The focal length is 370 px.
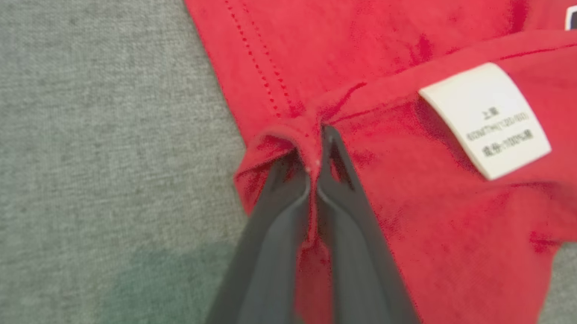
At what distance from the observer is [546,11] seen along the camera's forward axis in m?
0.127

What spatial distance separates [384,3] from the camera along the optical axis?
0.387 feet

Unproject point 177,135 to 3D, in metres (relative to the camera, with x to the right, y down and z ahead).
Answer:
(-0.031, -0.007, 0.100)

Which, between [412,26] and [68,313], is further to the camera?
[412,26]

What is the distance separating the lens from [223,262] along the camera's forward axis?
3.82 inches

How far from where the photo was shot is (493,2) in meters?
0.129

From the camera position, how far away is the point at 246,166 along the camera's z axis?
9.8 centimetres

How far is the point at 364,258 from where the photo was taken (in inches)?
2.66

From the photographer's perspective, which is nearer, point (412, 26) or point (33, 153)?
point (33, 153)

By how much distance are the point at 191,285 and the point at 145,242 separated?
1.6cm

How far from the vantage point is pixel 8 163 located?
9.2cm

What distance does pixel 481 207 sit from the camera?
10.3 centimetres

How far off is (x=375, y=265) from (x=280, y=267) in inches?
0.66

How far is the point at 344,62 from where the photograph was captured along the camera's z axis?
0.112 metres

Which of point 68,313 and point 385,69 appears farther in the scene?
point 385,69

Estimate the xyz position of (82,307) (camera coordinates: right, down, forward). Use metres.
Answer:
(-0.048, 0.034, 0.090)

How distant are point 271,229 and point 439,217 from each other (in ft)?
0.179

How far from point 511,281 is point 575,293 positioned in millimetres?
37

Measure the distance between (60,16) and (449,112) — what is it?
11.6 centimetres

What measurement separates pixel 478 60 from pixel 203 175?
91 mm

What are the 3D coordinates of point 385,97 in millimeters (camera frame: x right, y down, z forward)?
(28, -19, 104)
